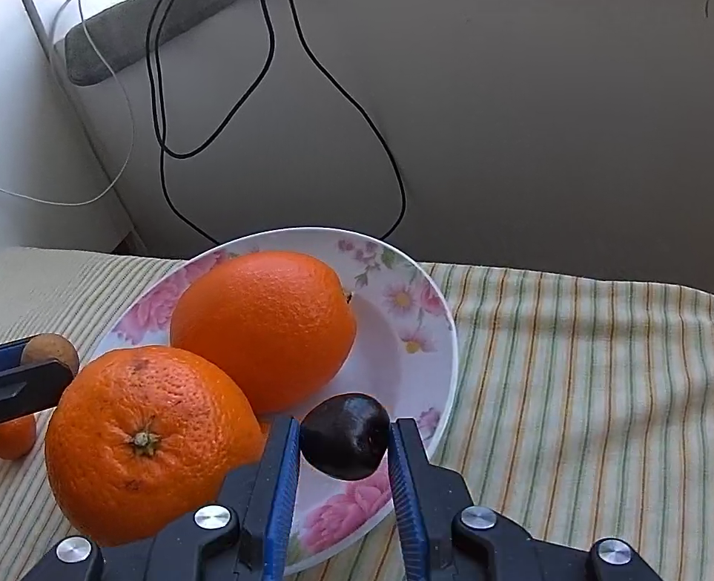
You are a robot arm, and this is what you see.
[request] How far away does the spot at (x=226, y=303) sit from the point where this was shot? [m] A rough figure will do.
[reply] around 0.16 metres
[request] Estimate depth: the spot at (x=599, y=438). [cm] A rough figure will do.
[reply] around 16 centimetres
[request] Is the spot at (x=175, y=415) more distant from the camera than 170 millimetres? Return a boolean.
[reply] false
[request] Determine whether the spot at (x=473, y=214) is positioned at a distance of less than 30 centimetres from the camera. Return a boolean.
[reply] false
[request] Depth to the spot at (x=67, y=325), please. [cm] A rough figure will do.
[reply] around 28 centimetres
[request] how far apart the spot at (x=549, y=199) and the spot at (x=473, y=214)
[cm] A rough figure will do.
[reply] around 8 centimetres
